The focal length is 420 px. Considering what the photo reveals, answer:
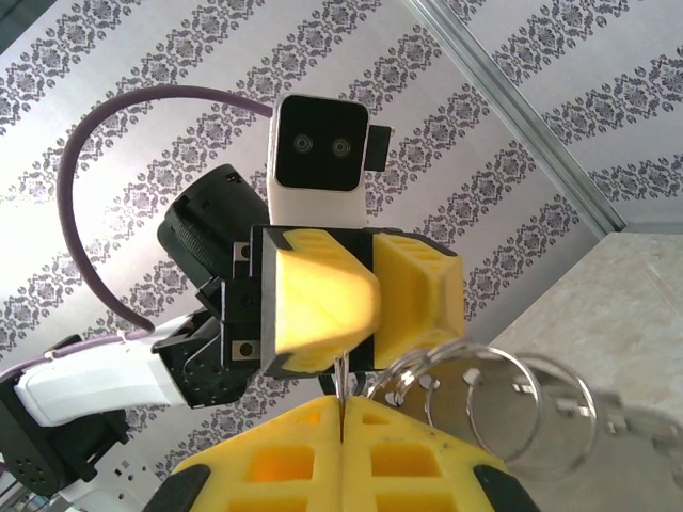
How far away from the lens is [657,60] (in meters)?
0.48

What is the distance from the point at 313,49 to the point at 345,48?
5.7 cm

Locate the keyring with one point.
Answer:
[528, 411]

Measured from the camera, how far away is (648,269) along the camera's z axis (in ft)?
1.93

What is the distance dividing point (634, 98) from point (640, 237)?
0.23 meters

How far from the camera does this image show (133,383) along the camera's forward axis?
32.3cm

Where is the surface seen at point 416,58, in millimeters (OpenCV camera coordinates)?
(134, -362, 746)

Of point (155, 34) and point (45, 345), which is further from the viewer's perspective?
point (45, 345)

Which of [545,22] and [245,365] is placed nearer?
[245,365]

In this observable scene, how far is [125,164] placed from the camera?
733mm

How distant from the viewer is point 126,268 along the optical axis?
75.2cm

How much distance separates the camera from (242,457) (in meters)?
0.07

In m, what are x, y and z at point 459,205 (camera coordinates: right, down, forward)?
(0.218, -0.102, 0.777)

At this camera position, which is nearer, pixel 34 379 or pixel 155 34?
pixel 34 379

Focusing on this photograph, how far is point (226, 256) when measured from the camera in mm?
258

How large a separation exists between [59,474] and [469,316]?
659 mm

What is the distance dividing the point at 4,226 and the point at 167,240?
65.5 cm

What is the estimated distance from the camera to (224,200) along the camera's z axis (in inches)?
10.10
